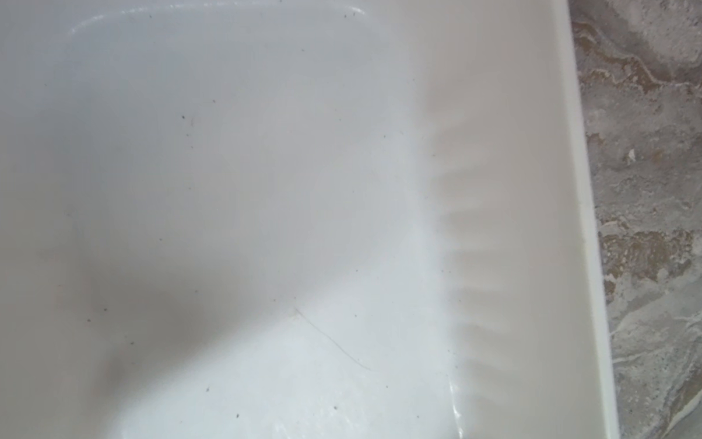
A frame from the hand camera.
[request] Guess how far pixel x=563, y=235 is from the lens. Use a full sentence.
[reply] Pixel x=563, y=235 is at a depth of 12.2 cm.
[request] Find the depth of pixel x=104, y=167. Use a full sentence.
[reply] The camera is separated from pixel x=104, y=167 by 12.3 cm.
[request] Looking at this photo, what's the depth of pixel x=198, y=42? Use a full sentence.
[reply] From the viewpoint of this photo, pixel x=198, y=42 is 13.5 cm away.
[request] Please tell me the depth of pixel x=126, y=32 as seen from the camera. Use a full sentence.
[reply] From the lens, pixel x=126, y=32 is about 12.5 cm away.
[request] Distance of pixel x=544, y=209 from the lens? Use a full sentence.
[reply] The camera sees pixel x=544, y=209 at a depth of 12.6 cm.
